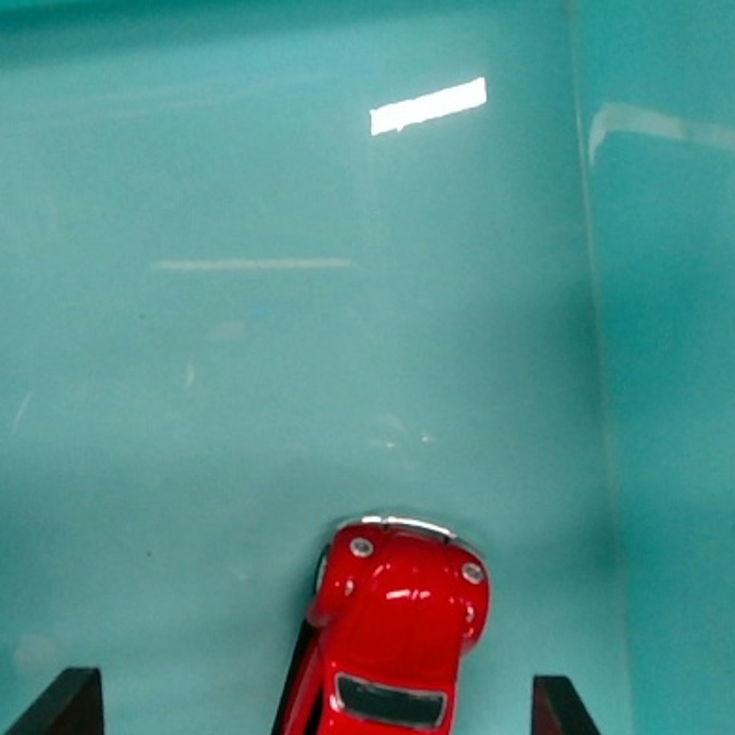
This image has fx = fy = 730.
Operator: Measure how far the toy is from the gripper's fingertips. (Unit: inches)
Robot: 1.0
